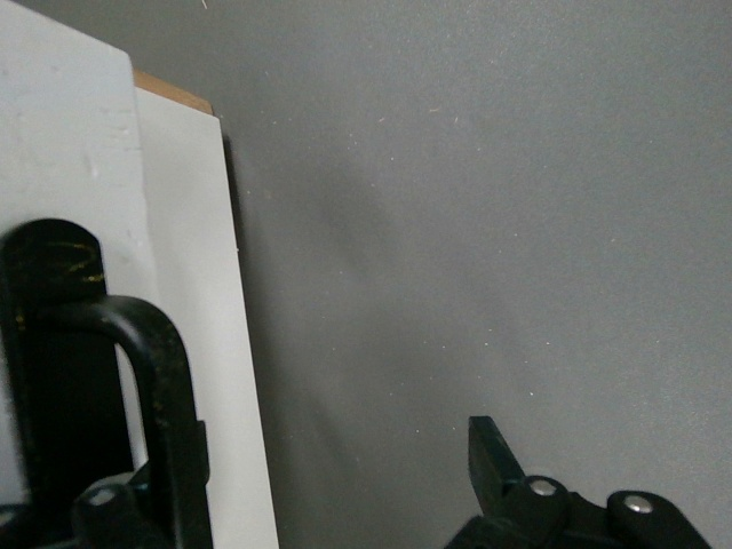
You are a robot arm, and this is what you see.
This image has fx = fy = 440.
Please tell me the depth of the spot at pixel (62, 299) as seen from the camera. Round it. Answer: 13 cm
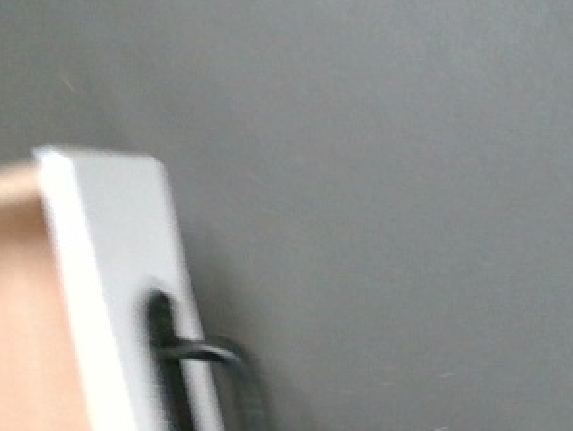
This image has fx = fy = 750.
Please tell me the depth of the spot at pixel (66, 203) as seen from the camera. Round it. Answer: 26 cm
